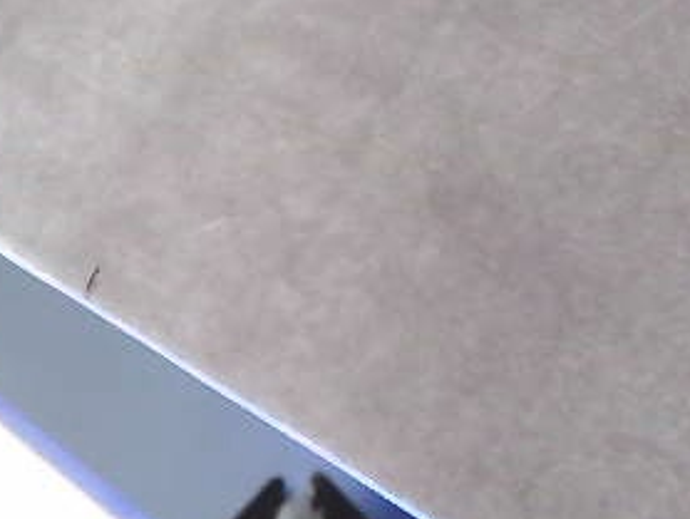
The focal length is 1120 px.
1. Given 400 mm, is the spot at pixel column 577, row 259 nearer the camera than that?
Yes
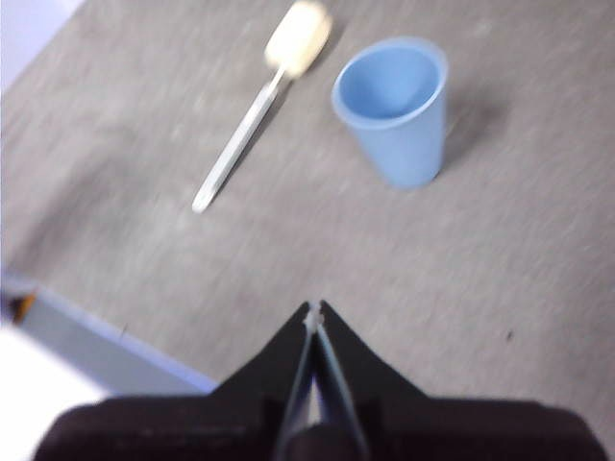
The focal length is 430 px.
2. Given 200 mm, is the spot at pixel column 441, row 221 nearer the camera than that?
No
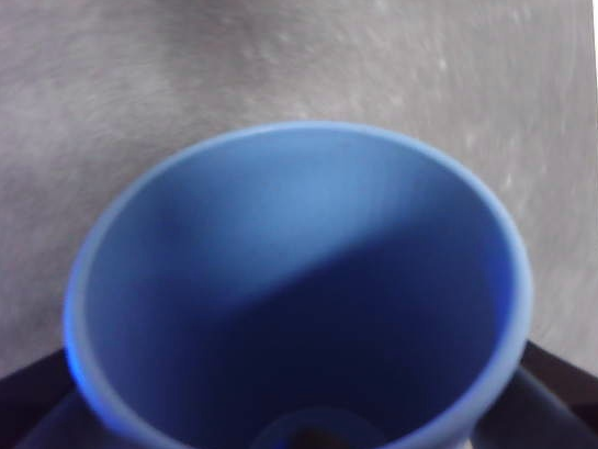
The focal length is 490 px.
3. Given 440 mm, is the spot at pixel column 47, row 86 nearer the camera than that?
Yes
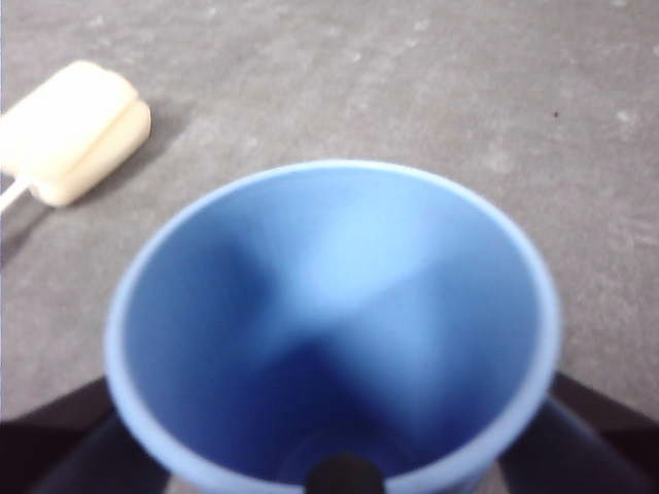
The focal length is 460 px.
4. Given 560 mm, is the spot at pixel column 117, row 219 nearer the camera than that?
Yes
